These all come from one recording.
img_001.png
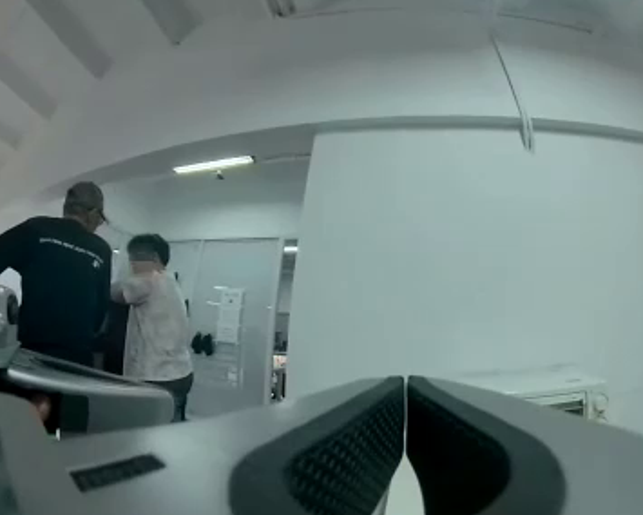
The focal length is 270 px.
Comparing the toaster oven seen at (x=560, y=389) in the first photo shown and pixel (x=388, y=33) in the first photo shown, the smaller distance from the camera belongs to the toaster oven seen at (x=560, y=389) in the first photo shown.
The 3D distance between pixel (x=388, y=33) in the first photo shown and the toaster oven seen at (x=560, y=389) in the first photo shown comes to 189.4 cm.
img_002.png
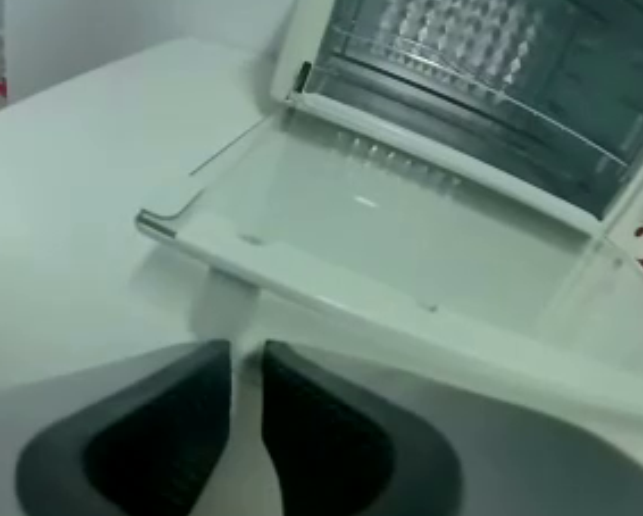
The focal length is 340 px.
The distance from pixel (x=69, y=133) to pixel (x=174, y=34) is 37.2 cm.
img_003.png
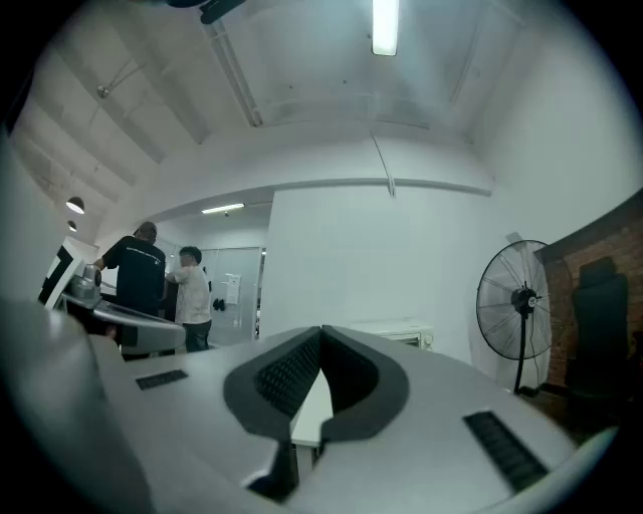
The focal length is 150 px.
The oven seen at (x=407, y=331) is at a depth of 60.6 cm.
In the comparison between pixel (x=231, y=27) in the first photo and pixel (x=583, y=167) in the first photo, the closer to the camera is pixel (x=583, y=167) in the first photo.
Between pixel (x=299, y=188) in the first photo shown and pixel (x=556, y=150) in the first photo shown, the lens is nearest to pixel (x=556, y=150) in the first photo shown.
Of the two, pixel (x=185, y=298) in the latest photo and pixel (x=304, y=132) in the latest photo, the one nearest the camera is pixel (x=185, y=298) in the latest photo.
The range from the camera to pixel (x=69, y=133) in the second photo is 18.2 cm.
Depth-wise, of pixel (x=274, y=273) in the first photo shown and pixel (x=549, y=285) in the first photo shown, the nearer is pixel (x=549, y=285) in the first photo shown.
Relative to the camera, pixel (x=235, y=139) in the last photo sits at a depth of 157.1 cm.
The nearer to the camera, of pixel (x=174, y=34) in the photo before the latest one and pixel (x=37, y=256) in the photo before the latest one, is pixel (x=37, y=256) in the photo before the latest one.
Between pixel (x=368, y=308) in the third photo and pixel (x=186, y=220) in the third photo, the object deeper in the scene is pixel (x=186, y=220) in the third photo.
